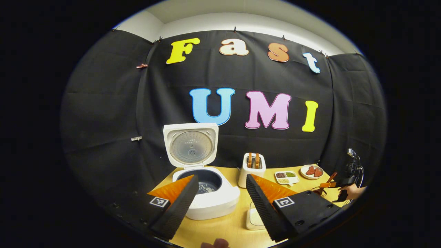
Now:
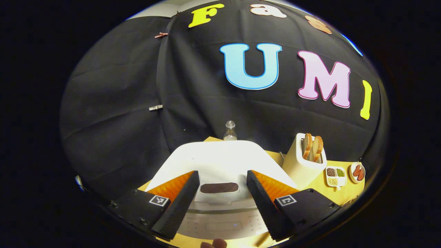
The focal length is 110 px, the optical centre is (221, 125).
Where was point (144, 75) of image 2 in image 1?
[127, 108]
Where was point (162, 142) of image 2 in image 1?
[143, 167]
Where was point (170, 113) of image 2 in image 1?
[148, 143]
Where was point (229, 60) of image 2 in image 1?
[196, 103]
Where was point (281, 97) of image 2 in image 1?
[233, 129]
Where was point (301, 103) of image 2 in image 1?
[248, 132]
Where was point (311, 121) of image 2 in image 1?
[258, 143]
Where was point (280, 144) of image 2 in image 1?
[237, 162]
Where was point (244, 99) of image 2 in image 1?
hidden
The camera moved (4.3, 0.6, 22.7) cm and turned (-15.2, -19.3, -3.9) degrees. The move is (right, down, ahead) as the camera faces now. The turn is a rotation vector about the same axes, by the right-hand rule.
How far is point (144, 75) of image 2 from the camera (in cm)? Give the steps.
Same point in image 1: (127, 108)
Lens distortion: too large to triangulate
Depth ≈ 56.3 cm
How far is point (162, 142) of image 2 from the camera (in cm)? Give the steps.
Same point in image 1: (143, 167)
Lens distortion: too large to triangulate
Depth ≈ 82.8 cm
